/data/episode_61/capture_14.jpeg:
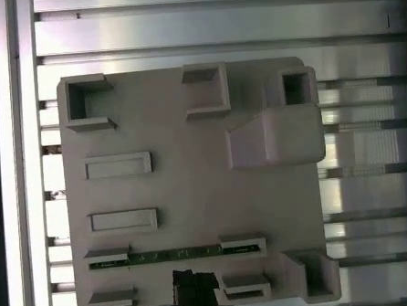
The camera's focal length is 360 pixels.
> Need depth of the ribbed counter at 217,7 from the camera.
12.9 inches
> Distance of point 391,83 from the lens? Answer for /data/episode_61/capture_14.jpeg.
13.5 inches
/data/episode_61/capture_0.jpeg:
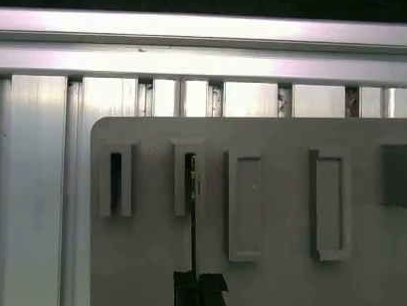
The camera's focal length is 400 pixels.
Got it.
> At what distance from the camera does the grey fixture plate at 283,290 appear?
8.7 inches
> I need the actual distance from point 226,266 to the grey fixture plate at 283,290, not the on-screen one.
1.3 inches
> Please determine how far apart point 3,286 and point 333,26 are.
9.4 inches
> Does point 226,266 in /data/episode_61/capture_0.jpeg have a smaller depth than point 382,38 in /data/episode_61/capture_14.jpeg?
Yes
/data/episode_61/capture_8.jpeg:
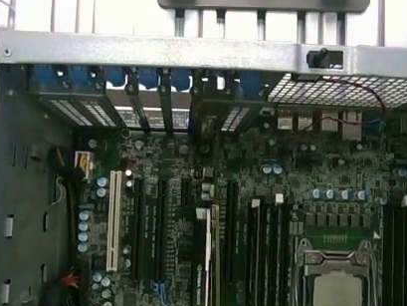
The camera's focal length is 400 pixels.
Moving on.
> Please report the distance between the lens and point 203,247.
11.0 inches
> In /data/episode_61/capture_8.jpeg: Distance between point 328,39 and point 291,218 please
7.1 inches
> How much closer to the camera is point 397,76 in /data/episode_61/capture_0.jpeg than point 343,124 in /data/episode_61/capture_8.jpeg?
4.0 inches
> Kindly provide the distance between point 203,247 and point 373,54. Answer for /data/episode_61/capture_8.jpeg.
6.4 inches
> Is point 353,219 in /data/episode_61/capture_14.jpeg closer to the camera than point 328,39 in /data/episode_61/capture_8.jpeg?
Yes
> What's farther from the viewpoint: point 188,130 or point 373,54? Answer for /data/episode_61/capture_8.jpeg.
Point 188,130
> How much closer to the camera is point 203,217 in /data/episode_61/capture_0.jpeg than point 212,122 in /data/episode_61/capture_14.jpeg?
3.9 inches
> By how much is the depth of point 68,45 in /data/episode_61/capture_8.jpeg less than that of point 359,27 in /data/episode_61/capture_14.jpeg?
5.2 inches
